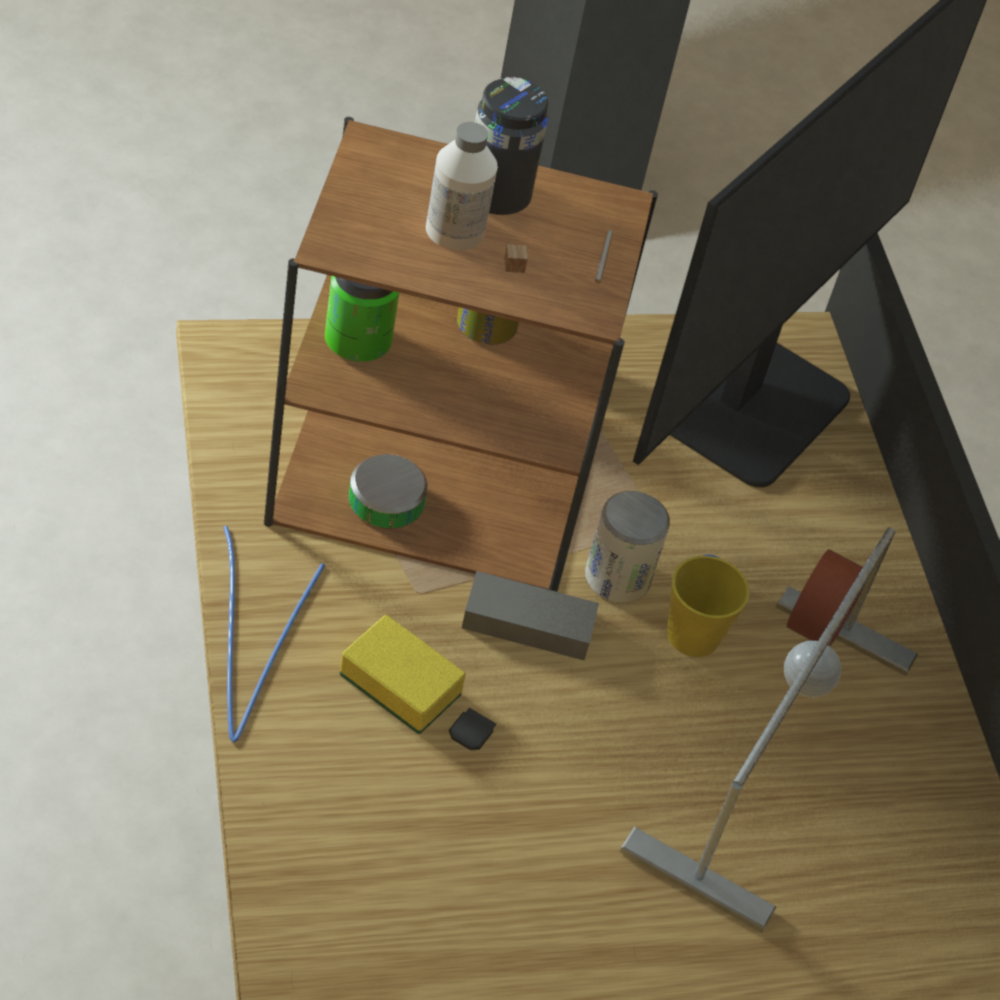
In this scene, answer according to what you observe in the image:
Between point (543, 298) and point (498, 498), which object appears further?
point (498, 498)

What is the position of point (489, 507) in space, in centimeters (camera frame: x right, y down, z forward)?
(-1.2, 0.8, 236.1)

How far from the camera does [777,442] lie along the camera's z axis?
2.487 m

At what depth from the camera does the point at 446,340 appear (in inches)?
88.50

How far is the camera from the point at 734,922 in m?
2.069

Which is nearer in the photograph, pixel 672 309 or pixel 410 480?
pixel 410 480

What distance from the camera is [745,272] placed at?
217.4cm

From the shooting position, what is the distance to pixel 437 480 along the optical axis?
7.793 ft

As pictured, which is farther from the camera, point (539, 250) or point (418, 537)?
point (418, 537)

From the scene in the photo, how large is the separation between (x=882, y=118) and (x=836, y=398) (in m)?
0.395

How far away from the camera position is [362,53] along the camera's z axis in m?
4.014

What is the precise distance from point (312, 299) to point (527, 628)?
146.0cm

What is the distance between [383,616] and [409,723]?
0.120 m

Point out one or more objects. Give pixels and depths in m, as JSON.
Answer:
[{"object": "monitor", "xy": [795, 253], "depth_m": 2.293}, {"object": "can", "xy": [388, 491], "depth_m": 2.308}]

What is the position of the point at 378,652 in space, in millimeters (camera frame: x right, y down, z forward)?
(-125, 157, 2170)

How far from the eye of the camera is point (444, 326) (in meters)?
2.261

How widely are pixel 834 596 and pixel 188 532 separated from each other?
1332mm

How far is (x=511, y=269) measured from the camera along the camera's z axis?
204.5cm
